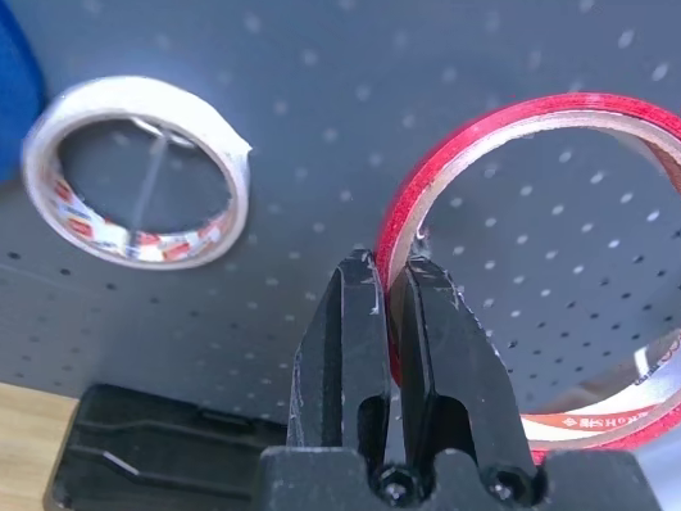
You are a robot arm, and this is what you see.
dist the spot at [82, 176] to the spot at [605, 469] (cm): 22.2
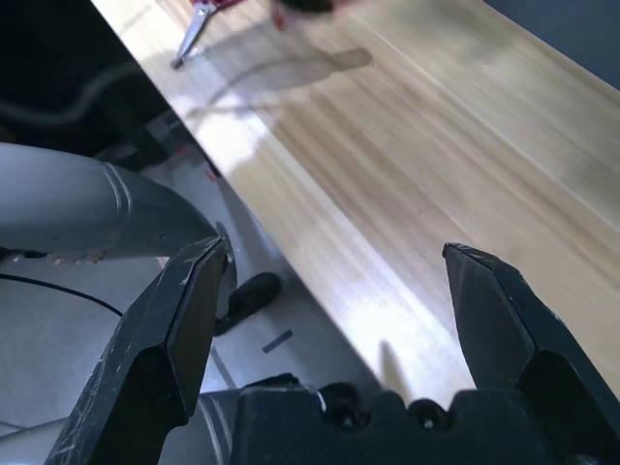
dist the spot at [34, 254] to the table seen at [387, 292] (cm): 30.3
